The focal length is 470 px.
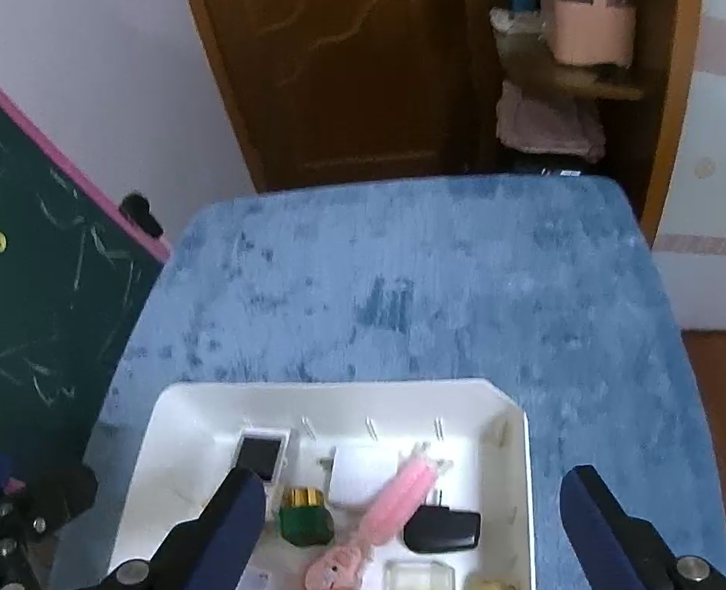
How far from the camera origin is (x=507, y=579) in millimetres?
299

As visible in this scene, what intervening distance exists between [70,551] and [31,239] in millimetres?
471

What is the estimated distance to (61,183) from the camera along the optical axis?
26.51 inches

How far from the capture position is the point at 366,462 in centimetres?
36.5

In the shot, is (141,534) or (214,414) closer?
(141,534)

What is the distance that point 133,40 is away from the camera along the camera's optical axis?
3.438 feet

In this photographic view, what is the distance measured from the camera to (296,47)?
4.497 ft

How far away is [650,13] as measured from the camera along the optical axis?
65.4 cm

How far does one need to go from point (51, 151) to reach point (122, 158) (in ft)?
1.44

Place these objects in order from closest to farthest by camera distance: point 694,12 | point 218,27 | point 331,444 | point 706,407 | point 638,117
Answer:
point 331,444 < point 694,12 < point 638,117 < point 706,407 < point 218,27

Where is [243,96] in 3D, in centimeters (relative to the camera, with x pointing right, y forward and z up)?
(-42.7, 152.7, 70.0)

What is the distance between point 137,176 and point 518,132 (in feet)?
3.25

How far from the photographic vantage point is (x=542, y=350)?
43.7 cm

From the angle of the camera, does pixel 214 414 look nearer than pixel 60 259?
Yes

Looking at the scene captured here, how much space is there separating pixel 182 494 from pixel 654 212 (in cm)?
99.0

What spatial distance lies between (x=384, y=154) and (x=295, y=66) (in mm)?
450

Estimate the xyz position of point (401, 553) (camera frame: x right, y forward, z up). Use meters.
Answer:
(0.027, 0.334, -0.204)

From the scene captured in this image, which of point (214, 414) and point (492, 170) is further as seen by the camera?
point (492, 170)

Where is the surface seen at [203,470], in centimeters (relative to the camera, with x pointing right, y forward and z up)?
(-16.1, 42.5, -16.7)

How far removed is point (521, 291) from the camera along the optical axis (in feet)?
1.62

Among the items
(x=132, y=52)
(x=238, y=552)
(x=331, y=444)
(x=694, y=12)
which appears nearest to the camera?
(x=238, y=552)

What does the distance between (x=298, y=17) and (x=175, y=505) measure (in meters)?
1.40

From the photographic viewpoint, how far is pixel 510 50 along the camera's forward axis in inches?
37.44
